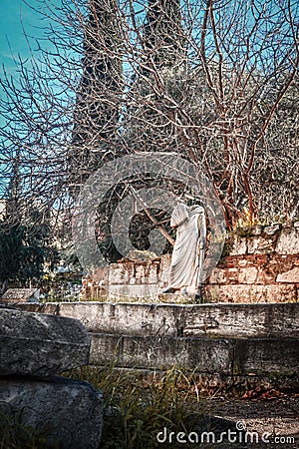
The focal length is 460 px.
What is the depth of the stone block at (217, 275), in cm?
858.6
